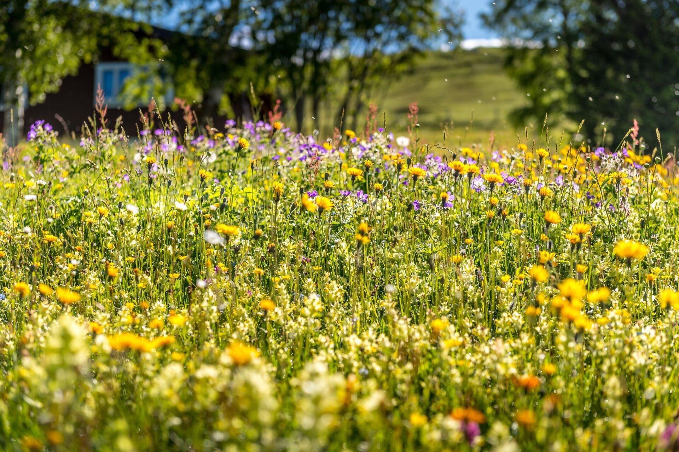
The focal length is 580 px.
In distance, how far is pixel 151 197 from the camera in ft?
15.1

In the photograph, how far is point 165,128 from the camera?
13.5 ft

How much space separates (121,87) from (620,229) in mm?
22067

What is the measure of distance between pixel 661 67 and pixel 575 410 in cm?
1837

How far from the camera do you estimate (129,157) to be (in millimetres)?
3992

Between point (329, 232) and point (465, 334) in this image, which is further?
point (329, 232)

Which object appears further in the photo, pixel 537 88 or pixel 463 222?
pixel 537 88

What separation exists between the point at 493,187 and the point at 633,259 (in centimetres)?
85

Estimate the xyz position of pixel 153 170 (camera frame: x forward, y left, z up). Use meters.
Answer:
(4.65, 1.50, 0.45)

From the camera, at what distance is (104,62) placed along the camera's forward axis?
23062 mm

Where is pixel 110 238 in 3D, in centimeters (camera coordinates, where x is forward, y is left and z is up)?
(358, 143, -8)

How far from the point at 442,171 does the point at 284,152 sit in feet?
5.33

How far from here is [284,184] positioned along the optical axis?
14.4 ft

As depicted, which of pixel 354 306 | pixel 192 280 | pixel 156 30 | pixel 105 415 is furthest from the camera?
pixel 156 30

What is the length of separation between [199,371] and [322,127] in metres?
10.4

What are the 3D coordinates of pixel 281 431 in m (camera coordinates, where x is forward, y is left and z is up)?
(1.82, 0.18, -0.65)

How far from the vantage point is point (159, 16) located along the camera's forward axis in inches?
664

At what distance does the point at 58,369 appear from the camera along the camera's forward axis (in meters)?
1.42

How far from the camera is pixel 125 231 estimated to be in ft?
11.3

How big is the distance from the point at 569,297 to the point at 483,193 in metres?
2.04

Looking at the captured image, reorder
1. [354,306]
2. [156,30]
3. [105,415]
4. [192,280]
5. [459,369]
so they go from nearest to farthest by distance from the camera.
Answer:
[105,415], [459,369], [354,306], [192,280], [156,30]

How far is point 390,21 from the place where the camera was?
17.4m

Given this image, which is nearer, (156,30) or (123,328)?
(123,328)
